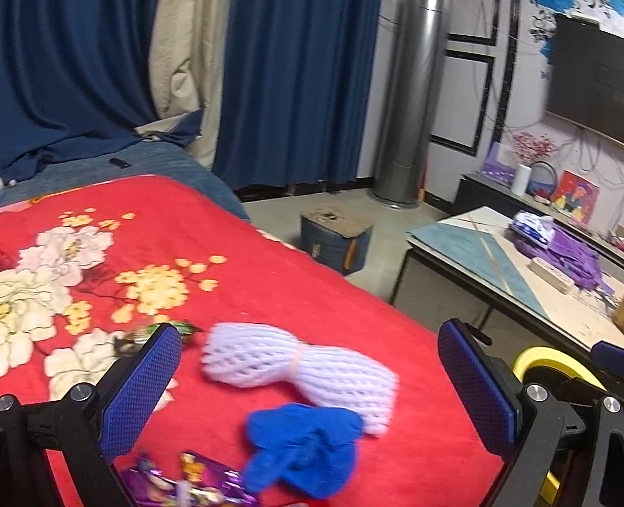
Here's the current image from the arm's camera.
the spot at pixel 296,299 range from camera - 32 cm
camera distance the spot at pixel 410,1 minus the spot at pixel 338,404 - 150 cm
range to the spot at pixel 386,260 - 162 cm
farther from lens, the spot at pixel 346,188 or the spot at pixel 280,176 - The spot at pixel 346,188
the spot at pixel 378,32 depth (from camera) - 190 cm
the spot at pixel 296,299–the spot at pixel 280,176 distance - 182 cm
